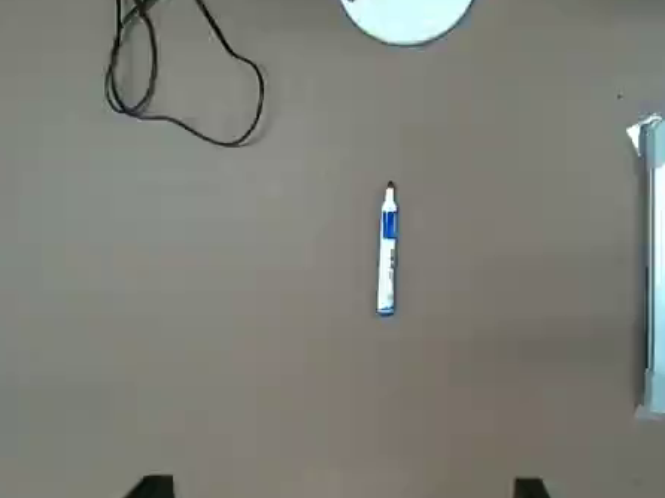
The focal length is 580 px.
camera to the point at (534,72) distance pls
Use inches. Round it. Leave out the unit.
22
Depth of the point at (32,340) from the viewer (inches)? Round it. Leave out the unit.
26
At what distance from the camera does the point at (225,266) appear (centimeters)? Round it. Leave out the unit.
62
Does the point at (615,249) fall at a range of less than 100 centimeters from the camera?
yep
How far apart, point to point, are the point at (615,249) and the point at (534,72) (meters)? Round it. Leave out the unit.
0.19
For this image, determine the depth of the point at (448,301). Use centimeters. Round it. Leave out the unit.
59
